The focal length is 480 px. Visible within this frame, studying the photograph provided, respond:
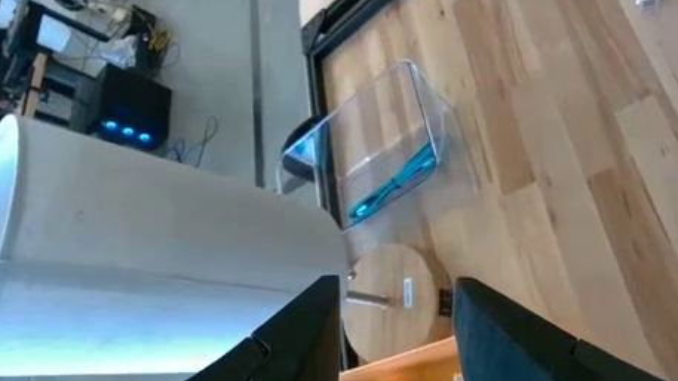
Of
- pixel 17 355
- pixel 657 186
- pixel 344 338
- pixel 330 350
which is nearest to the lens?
pixel 330 350

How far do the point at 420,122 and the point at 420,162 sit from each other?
0.210ft

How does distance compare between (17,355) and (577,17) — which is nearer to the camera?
(17,355)

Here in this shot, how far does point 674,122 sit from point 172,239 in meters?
0.418

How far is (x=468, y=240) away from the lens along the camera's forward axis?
0.524m

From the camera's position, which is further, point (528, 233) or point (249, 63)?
point (249, 63)

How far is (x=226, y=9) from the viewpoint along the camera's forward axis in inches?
146.80

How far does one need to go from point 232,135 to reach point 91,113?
4.076 feet

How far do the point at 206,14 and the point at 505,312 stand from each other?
4320mm

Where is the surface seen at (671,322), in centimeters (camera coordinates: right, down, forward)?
(26.5, 10.5, 36.2)

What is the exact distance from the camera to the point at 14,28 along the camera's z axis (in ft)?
12.583

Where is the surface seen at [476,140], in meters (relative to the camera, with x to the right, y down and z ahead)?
(0.161, -0.058, 0.557)

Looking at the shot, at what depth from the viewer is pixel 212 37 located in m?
3.755

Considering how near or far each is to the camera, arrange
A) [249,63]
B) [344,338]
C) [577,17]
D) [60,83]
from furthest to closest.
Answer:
[60,83]
[249,63]
[344,338]
[577,17]

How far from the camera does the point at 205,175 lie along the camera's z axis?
351 millimetres

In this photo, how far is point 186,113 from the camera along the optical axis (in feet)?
12.202

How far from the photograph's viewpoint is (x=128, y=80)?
12.186 ft

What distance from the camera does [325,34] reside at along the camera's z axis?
82.8 centimetres

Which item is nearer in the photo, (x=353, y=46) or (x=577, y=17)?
(x=577, y=17)

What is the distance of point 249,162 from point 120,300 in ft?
8.489

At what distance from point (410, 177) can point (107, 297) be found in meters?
0.409

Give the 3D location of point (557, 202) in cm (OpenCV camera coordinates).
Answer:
(21.5, 1.2, 46.3)

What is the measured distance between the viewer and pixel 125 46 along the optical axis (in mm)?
4246
